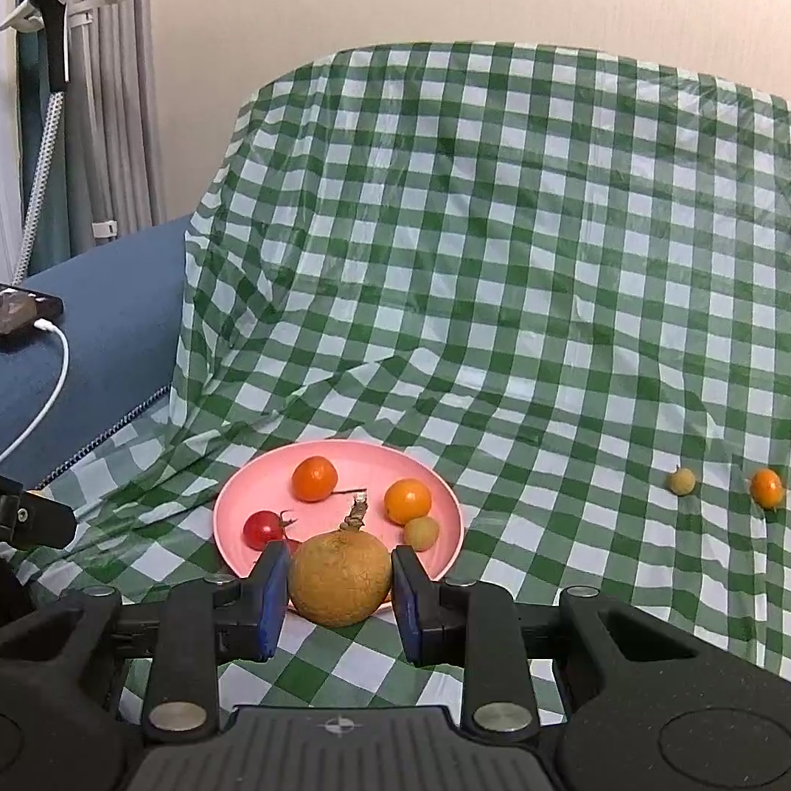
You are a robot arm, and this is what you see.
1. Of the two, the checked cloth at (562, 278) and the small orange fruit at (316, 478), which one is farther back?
the checked cloth
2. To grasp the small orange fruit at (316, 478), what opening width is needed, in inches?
1.6 inches
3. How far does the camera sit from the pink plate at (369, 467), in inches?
20.1 inches
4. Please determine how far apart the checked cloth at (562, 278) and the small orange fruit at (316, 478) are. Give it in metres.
0.413 metres
